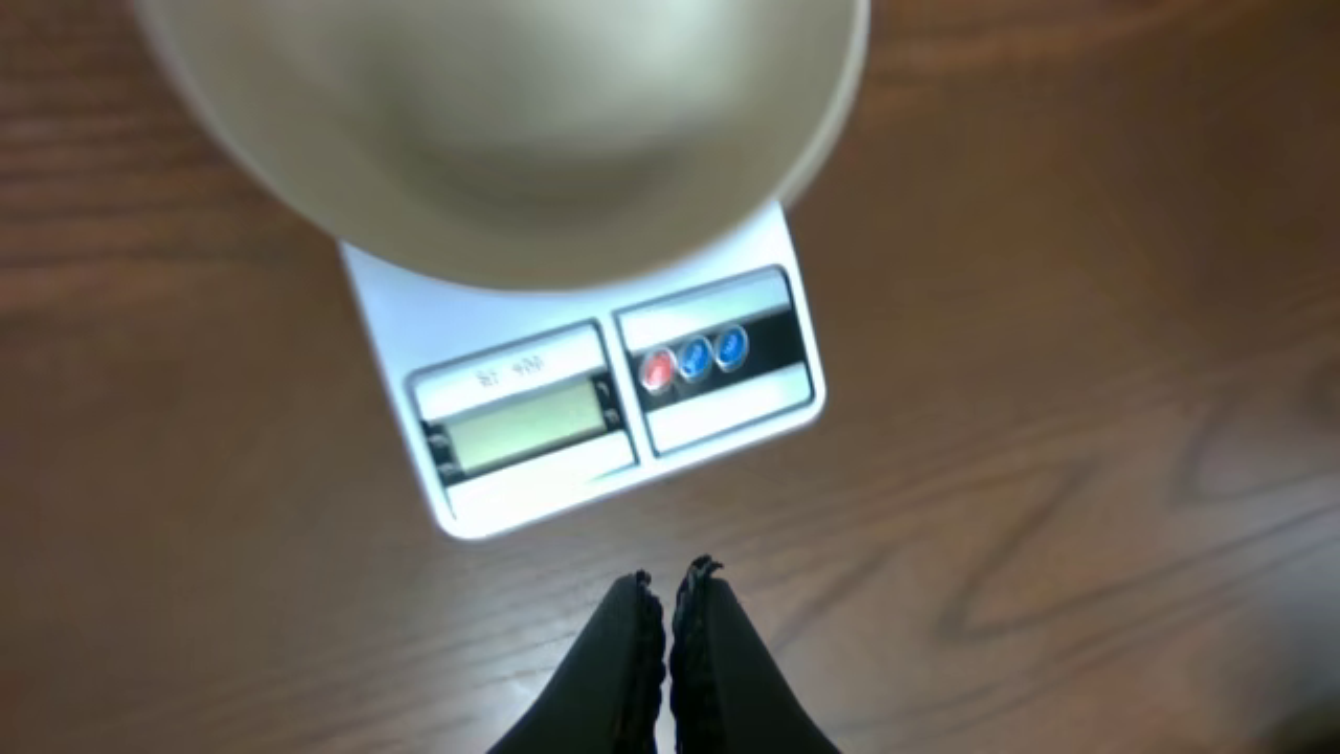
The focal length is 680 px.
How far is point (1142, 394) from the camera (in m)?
0.320
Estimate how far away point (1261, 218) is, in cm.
33.7
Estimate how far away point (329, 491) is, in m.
0.237
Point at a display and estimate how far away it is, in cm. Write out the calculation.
Position in the image: (514, 430)
Edges: (455, 449), (600, 402)
Size in pixels = sqrt((600 - 455)^2 + (449 - 402)^2) = 152 px
Real size ≈ 5.2 cm
Distance from the camera = focal length * real size / size in pixels = 680 * 5.2 / 152 = 23.3 cm
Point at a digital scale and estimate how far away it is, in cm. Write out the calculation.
Position in the image: (578, 390)
Edges: (390, 398), (797, 276)
Size in pixels = sqrt((797 - 390)^2 + (398 - 276)^2) = 425 px
Real size ≈ 15.1 cm
Distance from the camera = focal length * real size / size in pixels = 680 * 15.1 / 425 = 24.2 cm
